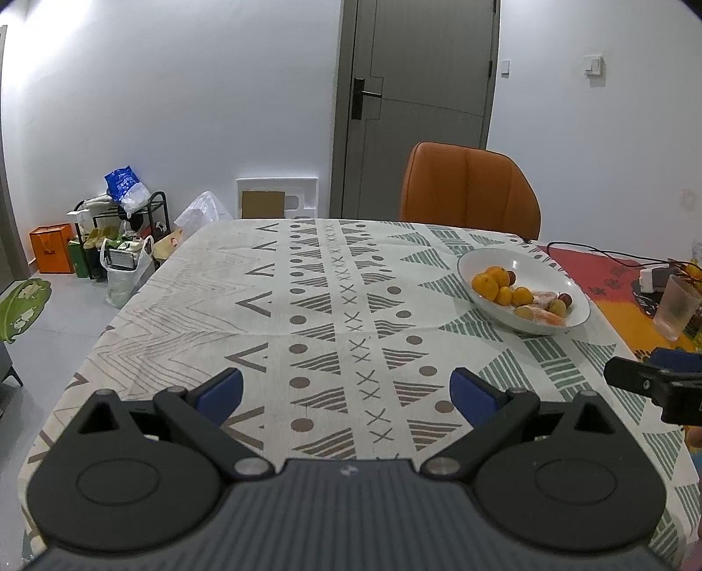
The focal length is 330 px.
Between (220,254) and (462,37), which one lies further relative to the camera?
(462,37)

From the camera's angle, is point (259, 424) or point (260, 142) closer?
point (259, 424)

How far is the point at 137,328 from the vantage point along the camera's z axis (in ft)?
1.066

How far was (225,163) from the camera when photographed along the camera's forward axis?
1.657 metres

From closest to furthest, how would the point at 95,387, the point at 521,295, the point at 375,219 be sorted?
the point at 95,387, the point at 521,295, the point at 375,219

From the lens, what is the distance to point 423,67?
145.0 centimetres

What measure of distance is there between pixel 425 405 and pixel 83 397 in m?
0.333

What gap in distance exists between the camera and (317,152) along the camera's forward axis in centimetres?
168.2

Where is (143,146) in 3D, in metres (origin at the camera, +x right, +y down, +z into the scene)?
(-1.224, -0.875, 1.527)

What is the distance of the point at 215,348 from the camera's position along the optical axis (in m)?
0.315

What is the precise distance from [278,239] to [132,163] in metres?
1.723

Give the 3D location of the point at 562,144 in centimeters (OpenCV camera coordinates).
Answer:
(90.2, -62.6, 105.4)

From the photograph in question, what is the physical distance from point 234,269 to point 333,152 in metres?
1.440

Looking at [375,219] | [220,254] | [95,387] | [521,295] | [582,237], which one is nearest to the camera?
[95,387]

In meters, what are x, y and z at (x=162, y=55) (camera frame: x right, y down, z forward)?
(-1.054, -1.349, 1.249)

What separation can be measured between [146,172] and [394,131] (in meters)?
1.492

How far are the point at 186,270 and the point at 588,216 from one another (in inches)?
51.06

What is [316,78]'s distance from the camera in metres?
1.461

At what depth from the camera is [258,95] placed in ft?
4.851

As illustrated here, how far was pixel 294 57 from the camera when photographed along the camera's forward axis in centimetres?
138.3

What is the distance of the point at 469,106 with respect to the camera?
157.5cm

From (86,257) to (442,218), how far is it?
2088mm
